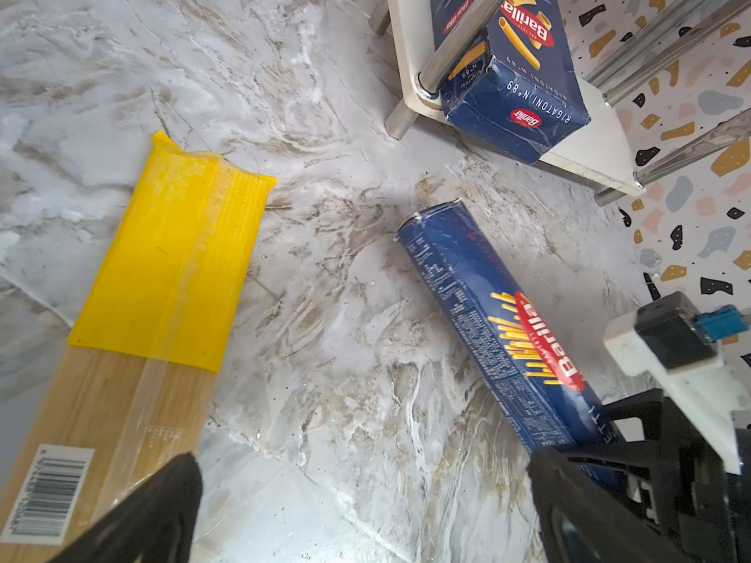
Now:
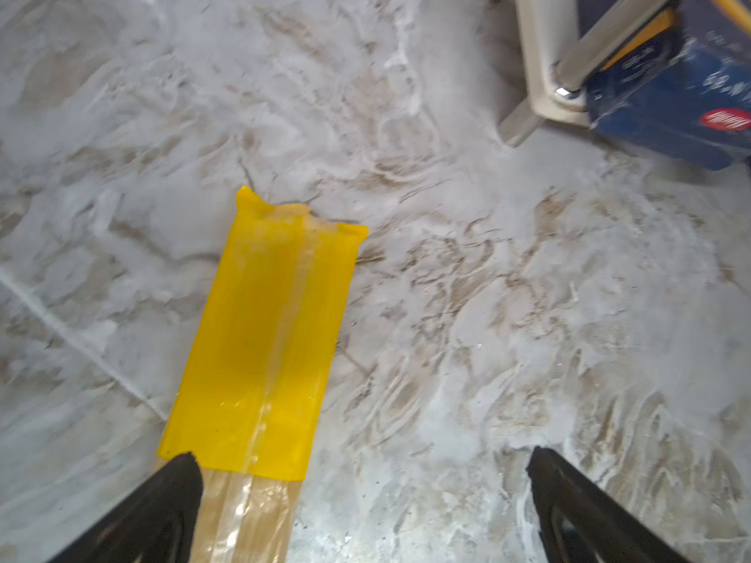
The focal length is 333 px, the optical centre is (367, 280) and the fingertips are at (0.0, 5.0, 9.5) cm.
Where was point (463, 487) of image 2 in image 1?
[362, 392]
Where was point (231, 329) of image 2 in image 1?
[148, 239]
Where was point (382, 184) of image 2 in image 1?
[289, 150]
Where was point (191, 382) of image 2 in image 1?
[105, 281]
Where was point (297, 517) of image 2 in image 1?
[211, 417]
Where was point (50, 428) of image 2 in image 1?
out of view
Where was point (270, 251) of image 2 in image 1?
[186, 180]
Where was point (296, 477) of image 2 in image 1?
[211, 367]
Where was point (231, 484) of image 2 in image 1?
[145, 369]
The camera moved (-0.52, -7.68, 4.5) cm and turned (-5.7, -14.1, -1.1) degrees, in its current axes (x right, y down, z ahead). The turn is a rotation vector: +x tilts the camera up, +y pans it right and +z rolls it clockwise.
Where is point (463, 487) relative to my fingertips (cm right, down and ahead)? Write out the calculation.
Same point in image 1: (362, 392)
Lens distortion: small
With the camera's turn undone = (362, 392) rotated by (5.7, 14.1, 1.1) degrees = (443, 359)
Shift in y = 359 - 487 = -128 px
Pixels from centre = 359 - 280 = 79 px
Depth = (focal length * move down - pixels from centre * move ahead) / shift = (333 * (-7.68) - 79 * 4.5) / (-128) = (-2557.44 - 355.5) / (-128) = -2912.94 / (-128) = 22.8 cm
Right of the camera ≈ 6.6 cm
Down from the camera ≈ 13.2 cm
From the fingertips = (right, down, depth) - fingertips = (6.6, 13.2, 22.8) - (0.0, 5.0, 9.5) = (6.6, 8.2, 13.3) cm
Is that point where the fingertips would close? no
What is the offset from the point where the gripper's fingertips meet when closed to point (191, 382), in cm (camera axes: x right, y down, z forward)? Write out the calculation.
Same point in image 1: (105, 281)
Lens distortion: small
With the camera's turn undone = (105, 281) rotated by (5.7, 14.1, 1.1) degrees = (218, 246)
Shift in y = 246 - 382 = -136 px
Pixels from centre = 246 - 280 = -34 px
Depth = (focal length * move down - pixels from centre * move ahead) / shift = (333 * (-7.68) - (-34) * 4.5) / (-136) = (-2557.44 - (-153)) / (-136) = -2404.44 / (-136) = 17.7 cm
Right of the camera ≈ -9.3 cm
Down from the camera ≈ 5.1 cm
From the fingertips = (right, down, depth) - fingertips = (-9.3, 5.1, 17.7) - (0.0, 5.0, 9.5) = (-9.3, 0.1, 8.2) cm
Is that point where the fingertips would close? no
